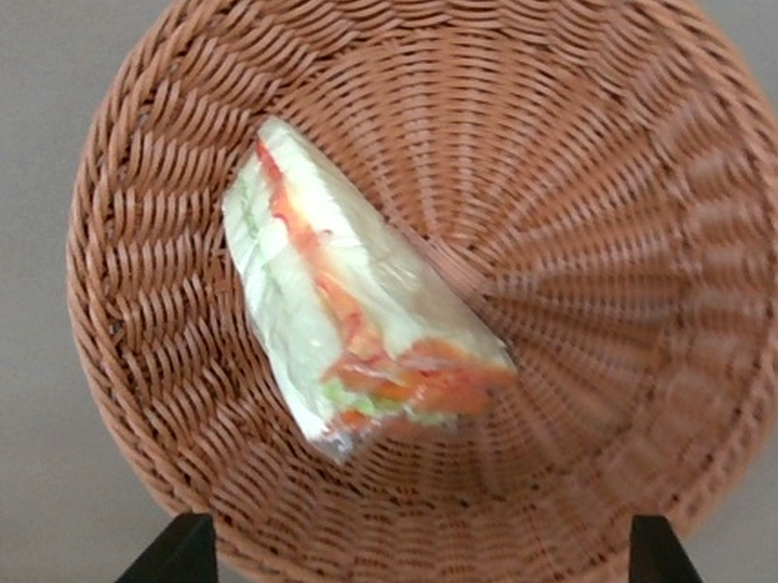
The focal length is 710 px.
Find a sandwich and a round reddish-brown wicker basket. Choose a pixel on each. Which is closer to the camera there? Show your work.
Sandwich: pixel (360, 298), depth ≈ 22.5 cm
Round reddish-brown wicker basket: pixel (622, 218), depth ≈ 31.3 cm
Depths: 22.5 < 31.3
Closer: sandwich
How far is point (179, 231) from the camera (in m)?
0.306
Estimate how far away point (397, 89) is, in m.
0.306
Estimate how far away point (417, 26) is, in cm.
30.1
